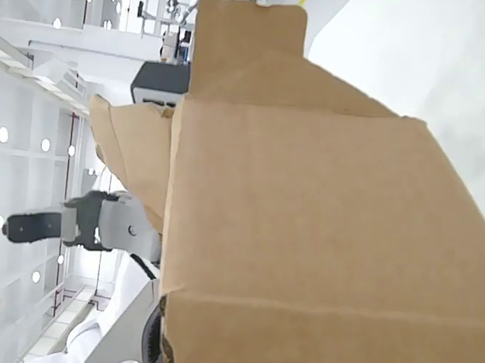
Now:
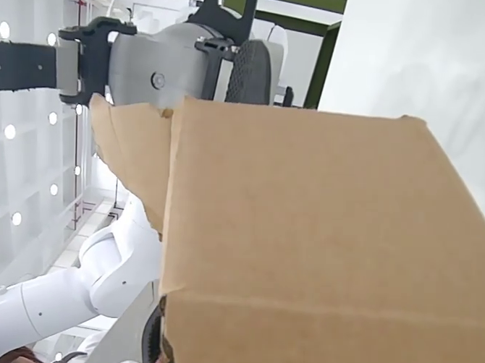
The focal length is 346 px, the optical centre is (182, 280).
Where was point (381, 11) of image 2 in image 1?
hidden
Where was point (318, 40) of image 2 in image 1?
hidden
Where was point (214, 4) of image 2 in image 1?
hidden
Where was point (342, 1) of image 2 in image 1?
hidden
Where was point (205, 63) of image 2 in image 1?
hidden
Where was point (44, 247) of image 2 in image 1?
[19, 334]
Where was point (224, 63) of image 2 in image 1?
hidden
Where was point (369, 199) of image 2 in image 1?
moved
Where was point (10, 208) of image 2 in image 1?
out of view
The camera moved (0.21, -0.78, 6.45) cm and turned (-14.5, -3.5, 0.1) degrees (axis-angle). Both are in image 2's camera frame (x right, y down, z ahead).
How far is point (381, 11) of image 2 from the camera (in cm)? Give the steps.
Same point in image 1: hidden, so can't triangulate
Depth by eye ~ 35.0 cm
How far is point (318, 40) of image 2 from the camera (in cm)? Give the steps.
Same point in image 1: hidden, so can't triangulate
Depth by eye ~ 81.0 cm
